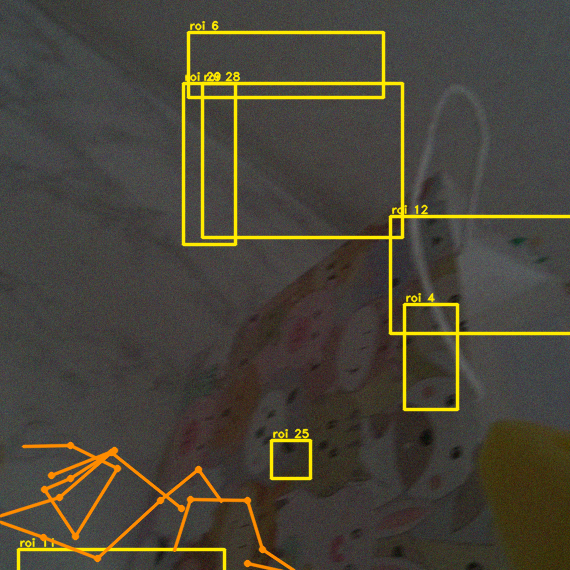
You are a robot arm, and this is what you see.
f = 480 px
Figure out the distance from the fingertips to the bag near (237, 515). Approx. 18.6 cm.
